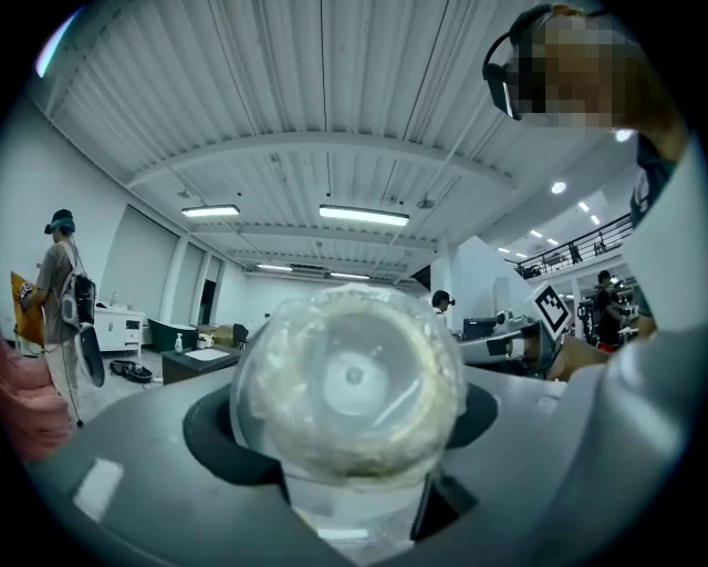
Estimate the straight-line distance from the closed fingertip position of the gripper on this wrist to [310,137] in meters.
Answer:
1.82

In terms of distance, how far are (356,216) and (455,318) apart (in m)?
2.25

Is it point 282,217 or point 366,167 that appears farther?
point 282,217

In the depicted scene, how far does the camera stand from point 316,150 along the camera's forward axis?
1304 mm

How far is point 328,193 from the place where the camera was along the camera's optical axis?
2.17m

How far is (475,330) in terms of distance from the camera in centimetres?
229.4

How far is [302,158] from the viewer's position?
160.6cm

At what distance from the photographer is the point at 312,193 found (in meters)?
2.18

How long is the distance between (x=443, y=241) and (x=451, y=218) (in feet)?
1.88

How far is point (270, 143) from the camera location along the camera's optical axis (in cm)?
121.6

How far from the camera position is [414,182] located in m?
1.83

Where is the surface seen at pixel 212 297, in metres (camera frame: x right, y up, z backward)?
(-4.335, -0.521, -4.359)

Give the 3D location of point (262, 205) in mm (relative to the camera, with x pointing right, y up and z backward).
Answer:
(-1466, 1258, -2452)

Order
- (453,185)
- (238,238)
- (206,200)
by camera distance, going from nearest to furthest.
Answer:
(453,185) < (206,200) < (238,238)

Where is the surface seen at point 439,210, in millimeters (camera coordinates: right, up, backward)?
(1375, 1083, -2292)

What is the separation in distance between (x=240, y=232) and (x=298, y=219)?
4.454 feet

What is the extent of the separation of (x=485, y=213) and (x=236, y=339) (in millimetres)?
5598

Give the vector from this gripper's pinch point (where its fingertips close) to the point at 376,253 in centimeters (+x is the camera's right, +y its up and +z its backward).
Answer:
(64.2, 75.5, -401.7)

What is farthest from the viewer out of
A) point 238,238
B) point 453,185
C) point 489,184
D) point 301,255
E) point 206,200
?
point 301,255

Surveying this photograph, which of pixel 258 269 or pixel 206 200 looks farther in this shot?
pixel 258 269

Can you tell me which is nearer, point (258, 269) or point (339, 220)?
point (339, 220)

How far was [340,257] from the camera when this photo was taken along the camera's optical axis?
4.60 meters

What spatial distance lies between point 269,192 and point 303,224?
96.1 centimetres

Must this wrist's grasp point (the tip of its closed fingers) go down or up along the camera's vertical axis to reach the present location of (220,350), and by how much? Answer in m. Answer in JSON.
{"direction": "down", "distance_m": 0.710}

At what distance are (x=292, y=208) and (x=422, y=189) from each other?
2.00 metres

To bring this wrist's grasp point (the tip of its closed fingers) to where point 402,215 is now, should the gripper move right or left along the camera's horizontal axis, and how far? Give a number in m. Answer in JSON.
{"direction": "right", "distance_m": 0.664}

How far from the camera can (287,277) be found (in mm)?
5163
